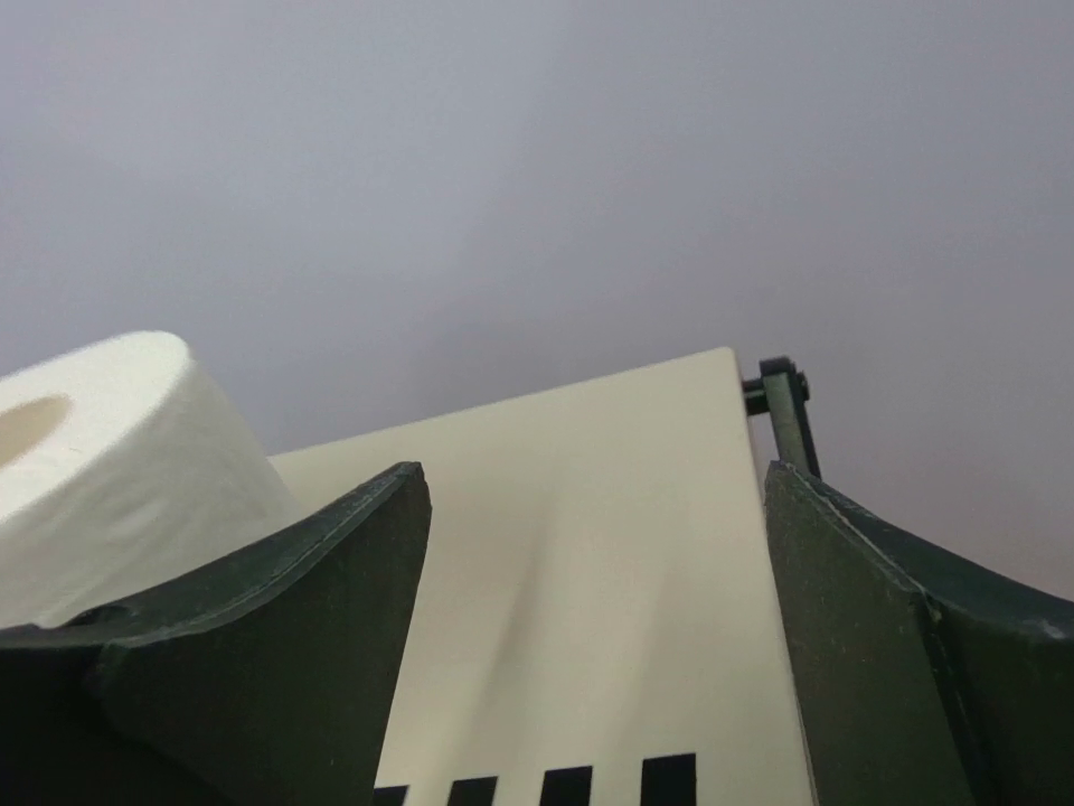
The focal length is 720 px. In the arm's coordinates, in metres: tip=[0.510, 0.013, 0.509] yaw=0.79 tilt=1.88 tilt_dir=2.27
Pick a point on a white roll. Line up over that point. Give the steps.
White roll: pixel (49, 478)
Going straight down, the gripper lands at: (665, 662)
Error right in the image ≈ -0.099 m
Error up in the image ≈ -0.008 m (as if seen from straight overhead; perspective puts the point's pixel above the landing spot)
Image right, in the arm's axes = (cos(yaw), sin(yaw)) = (cos(0.79), sin(0.79)) = (0.704, 0.710)
Image up, in the arm's axes = (-sin(yaw), cos(yaw)) = (-0.710, 0.704)
Move = error right × image right + error up × image up = -0.099 × (0.704, 0.710) + (-0.008) × (-0.710, 0.704) = (-0.064, -0.076) m
Goal = tip + move = (0.510, 0.013) + (-0.064, -0.076) = (0.446, -0.063) m
Distance to move = √((-0.064)² + (-0.076)²) = 0.099 m
Already lined up (within 0.02 m)? 0.099 ≥ 0.02, so no
